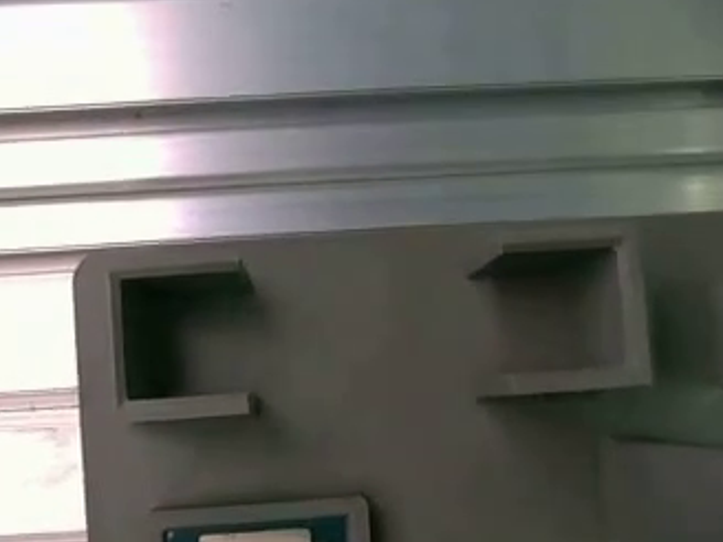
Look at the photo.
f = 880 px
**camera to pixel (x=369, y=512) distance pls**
approx. 9.2 inches

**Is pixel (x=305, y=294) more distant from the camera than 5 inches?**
yes

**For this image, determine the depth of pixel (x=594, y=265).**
approx. 8.8 inches

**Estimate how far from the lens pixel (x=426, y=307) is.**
approx. 9.6 inches

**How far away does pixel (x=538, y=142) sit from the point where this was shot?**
approx. 10.2 inches

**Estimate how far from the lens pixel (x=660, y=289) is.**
approx. 9.9 inches

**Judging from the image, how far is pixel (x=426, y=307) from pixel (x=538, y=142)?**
approx. 2.3 inches

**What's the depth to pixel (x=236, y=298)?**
approx. 9.4 inches

